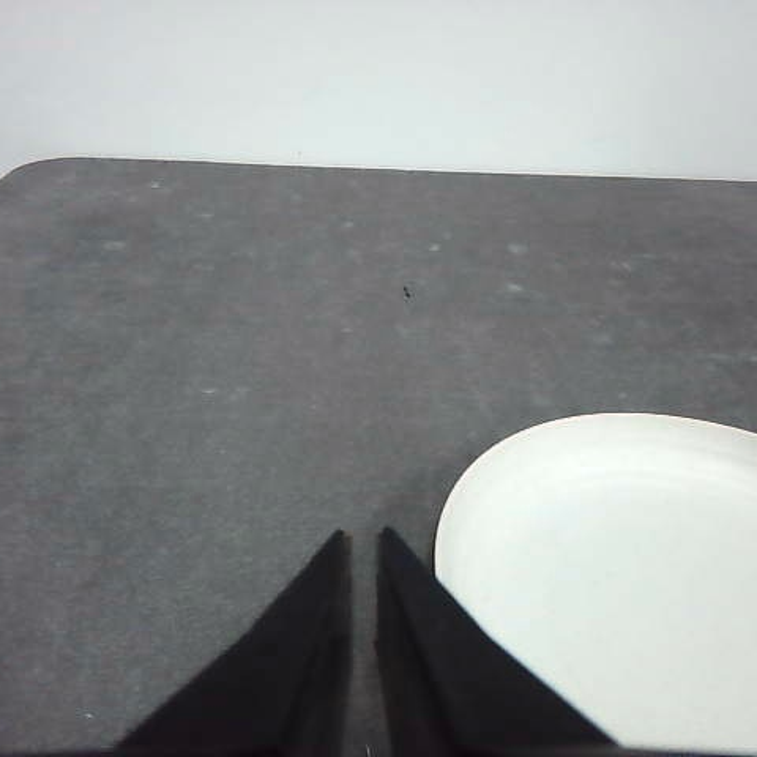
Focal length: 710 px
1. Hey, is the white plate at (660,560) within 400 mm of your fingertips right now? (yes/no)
Yes.
